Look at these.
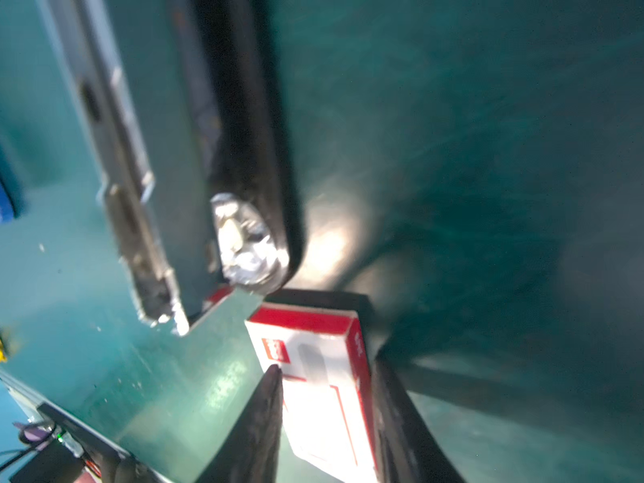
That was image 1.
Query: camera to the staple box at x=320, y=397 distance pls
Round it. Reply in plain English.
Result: That's 9 centimetres.
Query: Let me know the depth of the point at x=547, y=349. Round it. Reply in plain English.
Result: 7 centimetres from the camera.
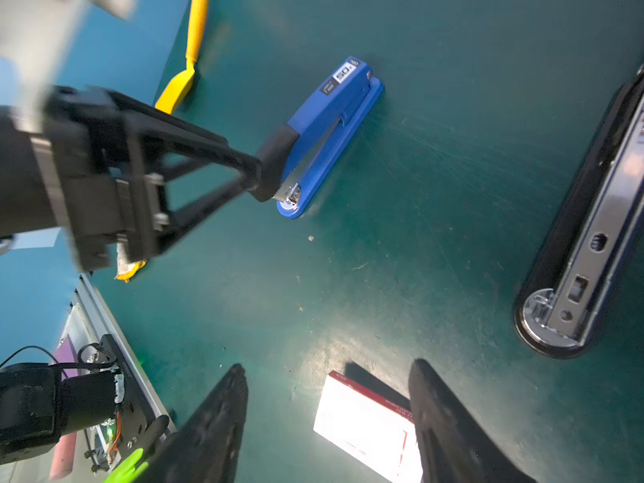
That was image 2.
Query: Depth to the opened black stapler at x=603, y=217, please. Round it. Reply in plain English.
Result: Estimated at 13 centimetres.
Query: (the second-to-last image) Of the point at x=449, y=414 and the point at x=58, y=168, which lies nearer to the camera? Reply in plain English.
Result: The point at x=449, y=414, by the look of it.
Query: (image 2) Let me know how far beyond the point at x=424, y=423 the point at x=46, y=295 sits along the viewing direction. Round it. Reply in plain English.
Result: About 48 centimetres further away.
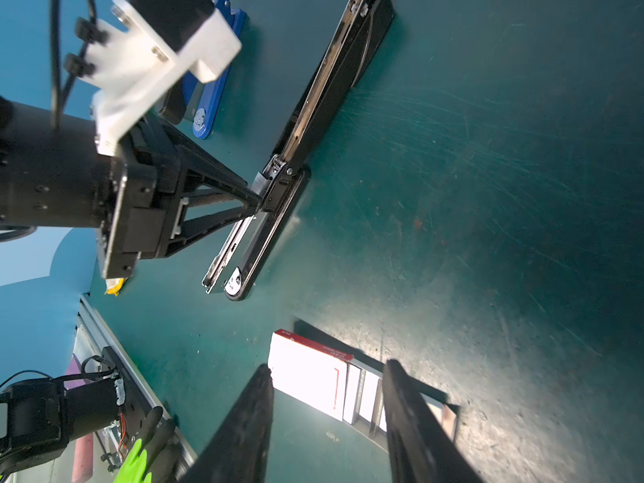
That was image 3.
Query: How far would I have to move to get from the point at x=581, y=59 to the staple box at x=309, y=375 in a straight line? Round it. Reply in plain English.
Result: Roughly 24 centimetres.
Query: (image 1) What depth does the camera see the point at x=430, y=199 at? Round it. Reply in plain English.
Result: The depth is 6 centimetres.
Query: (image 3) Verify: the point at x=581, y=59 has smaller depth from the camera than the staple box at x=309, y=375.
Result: Yes.
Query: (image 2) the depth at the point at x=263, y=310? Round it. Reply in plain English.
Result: 29 centimetres or so.
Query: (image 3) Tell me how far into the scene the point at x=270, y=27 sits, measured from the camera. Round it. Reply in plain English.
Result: Around 28 centimetres.
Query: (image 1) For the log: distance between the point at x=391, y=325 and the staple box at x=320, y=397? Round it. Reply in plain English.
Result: About 3 centimetres.
